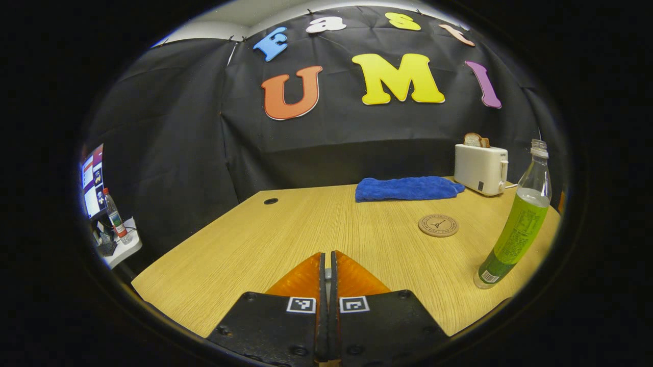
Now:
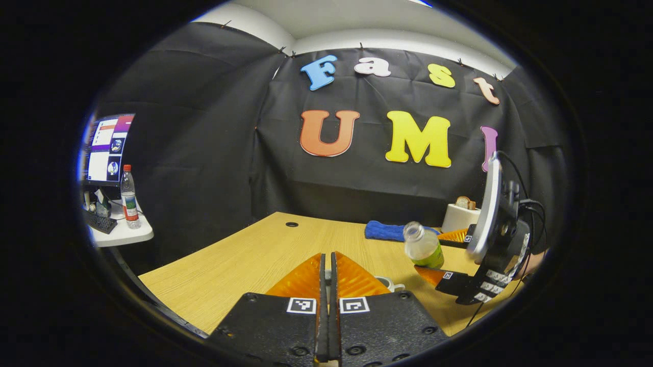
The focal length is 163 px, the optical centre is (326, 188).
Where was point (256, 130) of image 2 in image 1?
[221, 115]
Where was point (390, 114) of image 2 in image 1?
[355, 59]
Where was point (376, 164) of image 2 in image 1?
[353, 112]
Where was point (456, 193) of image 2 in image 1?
[461, 132]
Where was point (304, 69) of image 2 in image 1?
[256, 46]
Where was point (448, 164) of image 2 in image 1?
[441, 99]
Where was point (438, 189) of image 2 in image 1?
[438, 128]
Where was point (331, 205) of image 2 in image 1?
[315, 170]
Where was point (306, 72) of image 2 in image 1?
[259, 48]
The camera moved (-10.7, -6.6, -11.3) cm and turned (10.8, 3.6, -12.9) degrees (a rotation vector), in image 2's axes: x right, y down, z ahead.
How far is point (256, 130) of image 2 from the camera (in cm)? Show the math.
In image 1: (221, 115)
Lens distortion: too large to triangulate
Depth ≈ 85.6 cm
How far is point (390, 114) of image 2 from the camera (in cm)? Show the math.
In image 1: (355, 59)
Lens distortion: too large to triangulate
Depth ≈ 70.8 cm
